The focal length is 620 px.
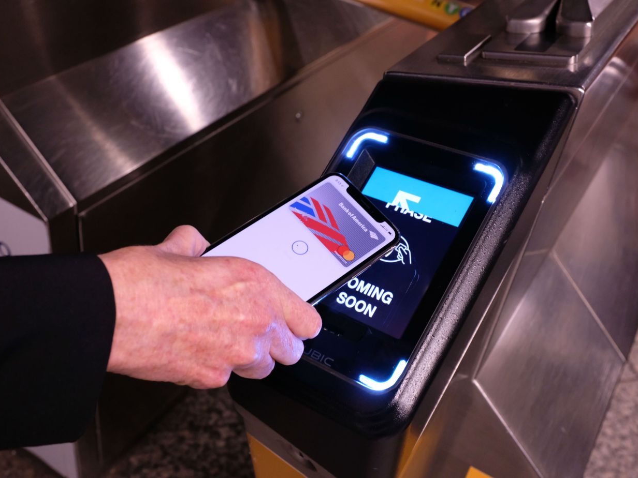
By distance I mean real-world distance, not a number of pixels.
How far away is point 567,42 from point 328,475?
527 mm

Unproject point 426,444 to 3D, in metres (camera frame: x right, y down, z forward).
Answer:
(0.11, 0.21, 0.64)

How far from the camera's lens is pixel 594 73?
2.09 ft

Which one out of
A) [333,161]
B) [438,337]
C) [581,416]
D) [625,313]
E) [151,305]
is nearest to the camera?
[151,305]

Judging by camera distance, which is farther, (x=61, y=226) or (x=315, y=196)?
(x=61, y=226)

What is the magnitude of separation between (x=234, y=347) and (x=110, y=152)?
1.83 ft

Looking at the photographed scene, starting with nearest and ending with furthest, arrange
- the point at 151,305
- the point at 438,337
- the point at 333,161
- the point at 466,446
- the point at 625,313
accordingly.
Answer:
the point at 151,305
the point at 438,337
the point at 333,161
the point at 466,446
the point at 625,313

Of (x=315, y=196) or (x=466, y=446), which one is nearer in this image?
(x=315, y=196)

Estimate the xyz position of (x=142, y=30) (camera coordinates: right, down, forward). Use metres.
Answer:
(-0.30, -0.35, 1.05)

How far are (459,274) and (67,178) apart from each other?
587 millimetres

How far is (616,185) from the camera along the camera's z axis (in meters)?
1.16

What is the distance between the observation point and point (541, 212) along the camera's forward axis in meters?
0.70

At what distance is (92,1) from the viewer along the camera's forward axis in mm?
932

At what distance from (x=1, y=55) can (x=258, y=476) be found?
650mm

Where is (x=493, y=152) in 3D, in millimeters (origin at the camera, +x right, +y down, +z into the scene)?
(163, -81, 585)

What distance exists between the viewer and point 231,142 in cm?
109

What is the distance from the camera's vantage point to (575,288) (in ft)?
3.30

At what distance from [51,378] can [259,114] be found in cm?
77

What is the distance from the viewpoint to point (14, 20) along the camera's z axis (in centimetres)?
84

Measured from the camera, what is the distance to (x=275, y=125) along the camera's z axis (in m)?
1.17

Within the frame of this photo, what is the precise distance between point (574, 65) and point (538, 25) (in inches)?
3.6

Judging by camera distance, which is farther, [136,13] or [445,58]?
[136,13]

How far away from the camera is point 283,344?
506mm
